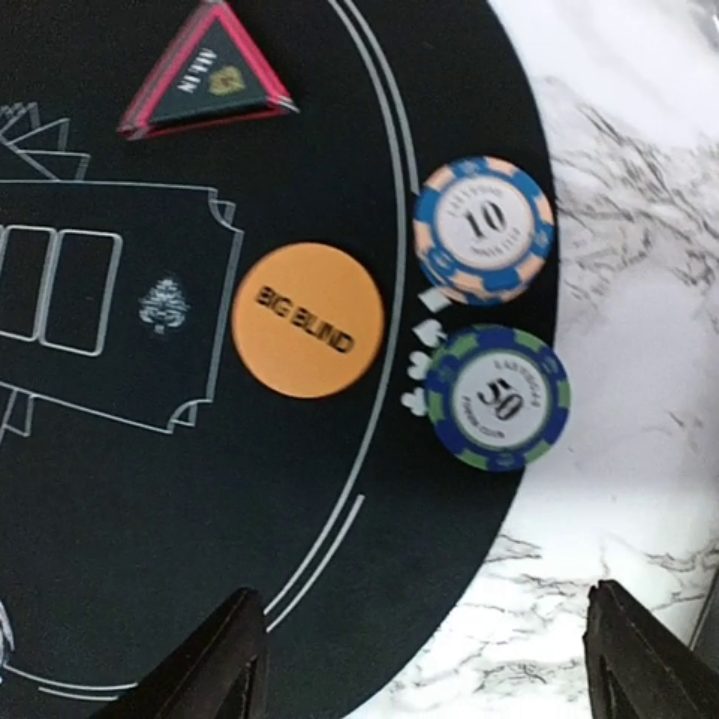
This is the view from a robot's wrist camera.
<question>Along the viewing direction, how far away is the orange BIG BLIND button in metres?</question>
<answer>0.160</answer>
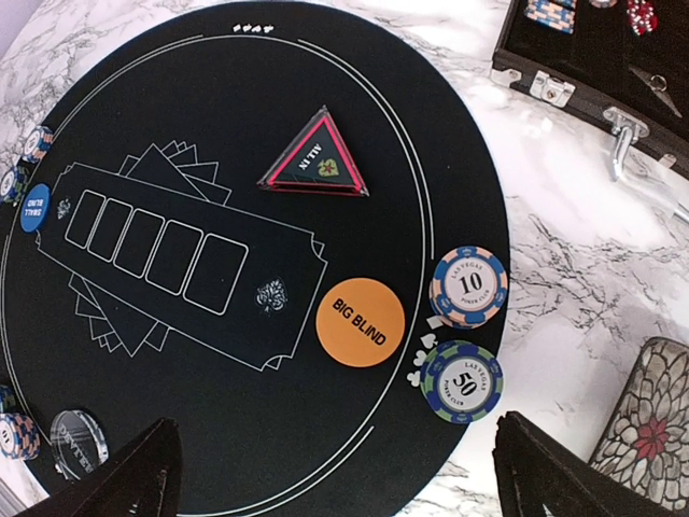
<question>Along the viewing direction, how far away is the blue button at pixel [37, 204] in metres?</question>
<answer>0.272</answer>
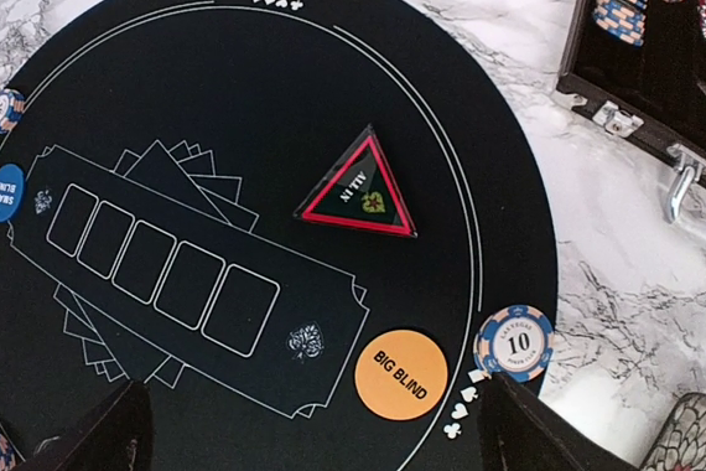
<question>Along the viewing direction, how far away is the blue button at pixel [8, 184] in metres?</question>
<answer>0.286</answer>
